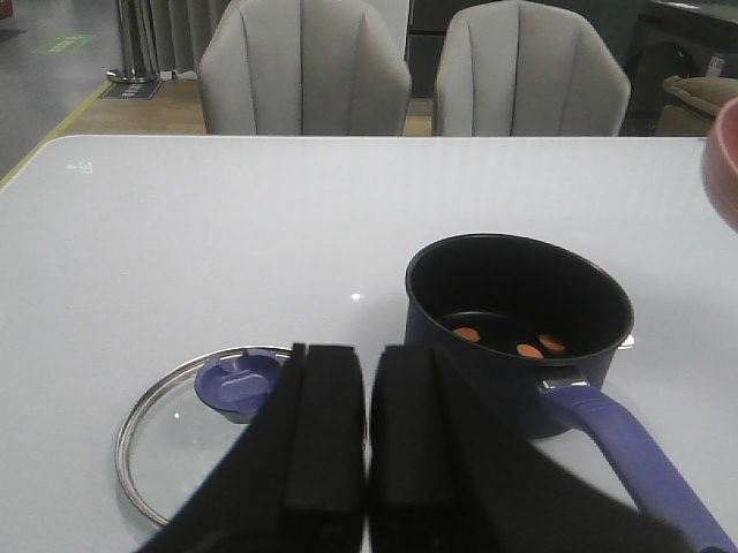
farthest of the point at 428,345 and the point at 492,150:
The point at 492,150
lens-to-point at 163,535 distance:
0.063 meters
greater camera distance (the point at 85,262, the point at 160,372):
The point at 85,262
the point at 27,343 depth value:
0.481 meters
lens-to-point at 641,372 distance:
0.487 meters
